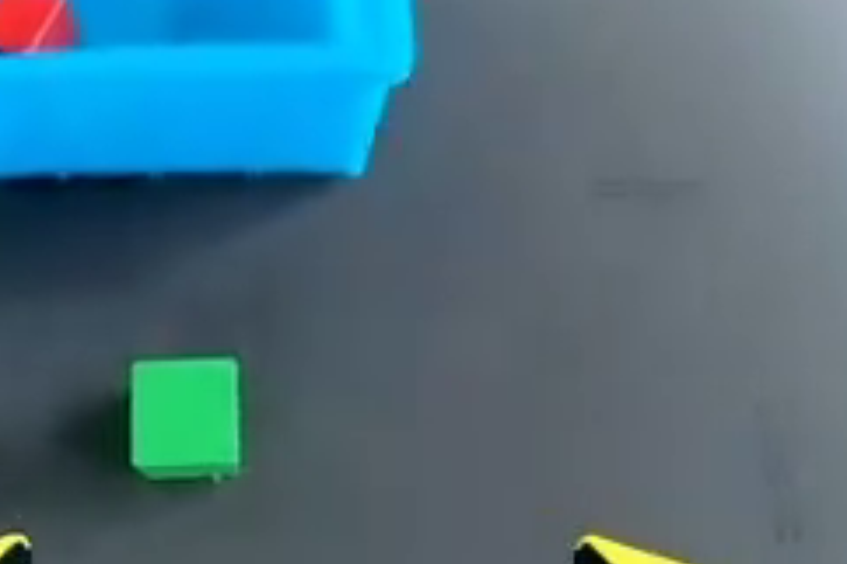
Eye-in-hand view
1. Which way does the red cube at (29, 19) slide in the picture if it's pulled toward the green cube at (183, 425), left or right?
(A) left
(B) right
B
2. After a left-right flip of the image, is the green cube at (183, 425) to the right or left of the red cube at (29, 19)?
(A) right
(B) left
B
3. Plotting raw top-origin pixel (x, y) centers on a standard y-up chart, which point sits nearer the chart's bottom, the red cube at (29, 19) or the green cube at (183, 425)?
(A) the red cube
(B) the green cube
A
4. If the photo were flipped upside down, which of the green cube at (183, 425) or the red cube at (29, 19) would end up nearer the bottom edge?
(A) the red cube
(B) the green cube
A
